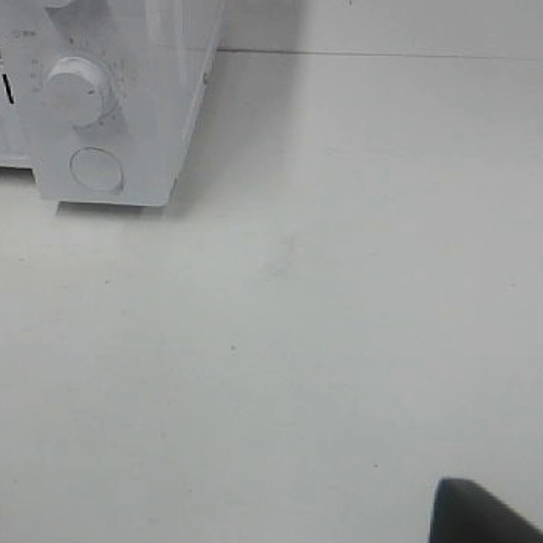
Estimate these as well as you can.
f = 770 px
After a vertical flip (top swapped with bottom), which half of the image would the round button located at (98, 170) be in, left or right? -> left
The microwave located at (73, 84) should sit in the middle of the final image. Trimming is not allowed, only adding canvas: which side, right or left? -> left
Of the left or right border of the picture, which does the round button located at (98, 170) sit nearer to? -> left
